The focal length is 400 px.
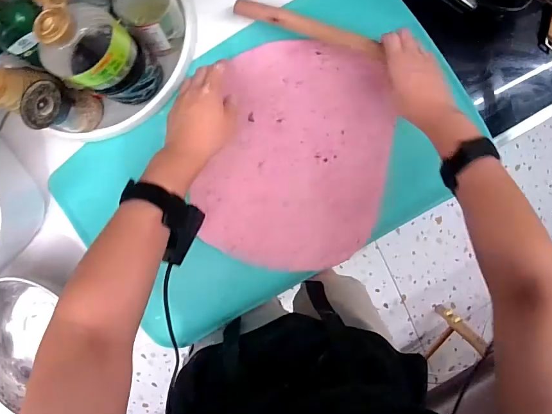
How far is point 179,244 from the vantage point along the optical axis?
410mm

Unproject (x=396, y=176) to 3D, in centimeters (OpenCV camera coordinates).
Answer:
(17.2, -4.8, 55.0)

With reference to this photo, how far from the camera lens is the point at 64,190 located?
0.54m

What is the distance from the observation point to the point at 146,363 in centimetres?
139.6

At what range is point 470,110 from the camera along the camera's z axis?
1.734ft

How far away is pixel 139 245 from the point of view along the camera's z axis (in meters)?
0.33

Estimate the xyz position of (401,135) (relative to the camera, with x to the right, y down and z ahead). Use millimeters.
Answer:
(178, -105, 535)

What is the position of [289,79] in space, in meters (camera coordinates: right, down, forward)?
(0.022, -0.179, 0.531)

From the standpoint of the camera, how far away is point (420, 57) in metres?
0.44

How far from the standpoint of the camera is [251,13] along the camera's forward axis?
19.84 inches

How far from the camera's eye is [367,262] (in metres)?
1.40

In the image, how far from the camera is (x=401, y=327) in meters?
1.42
